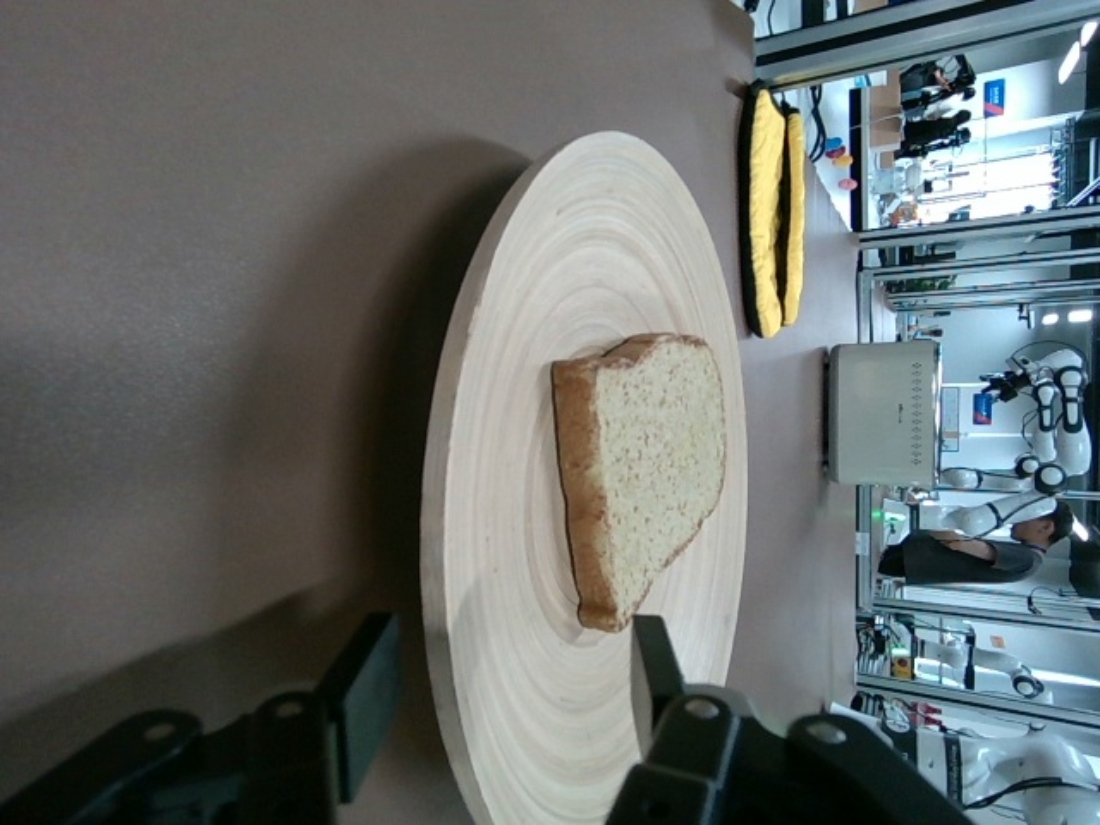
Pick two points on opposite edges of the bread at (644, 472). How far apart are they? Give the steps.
Real span: about 11.3 cm
Edges: (631, 338), (655, 577)
Apparent span = sqrt((655 - 631)^2 + (577 - 338)^2) = 240 px
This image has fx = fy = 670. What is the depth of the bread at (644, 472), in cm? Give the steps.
Distance = focal length * real span / apparent span = 670 * 11.3 / 240 = 31.5 cm
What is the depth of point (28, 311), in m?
0.12
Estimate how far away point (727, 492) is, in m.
0.41
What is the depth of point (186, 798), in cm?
10.2
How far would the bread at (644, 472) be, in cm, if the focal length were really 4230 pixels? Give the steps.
Distance = focal length * real span / apparent span = 4230 * 11.3 / 240 = 199.2 cm
